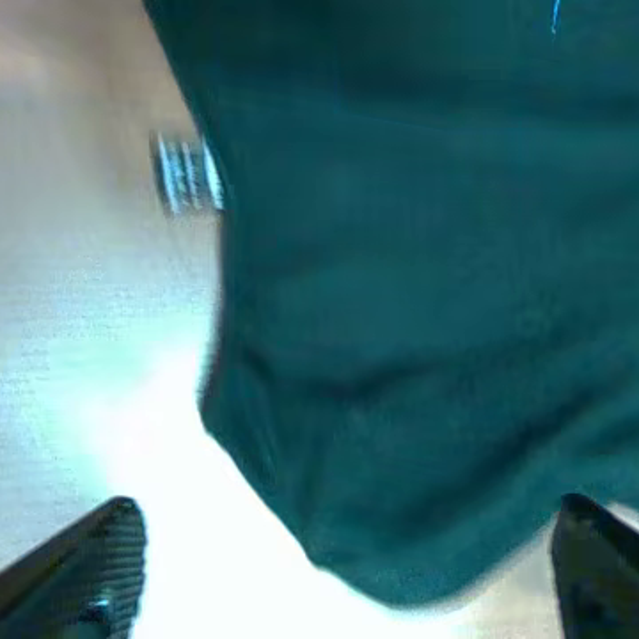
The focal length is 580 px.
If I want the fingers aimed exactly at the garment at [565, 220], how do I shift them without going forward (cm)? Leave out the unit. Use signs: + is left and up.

[-9, 0]

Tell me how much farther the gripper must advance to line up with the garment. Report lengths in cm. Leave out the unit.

16

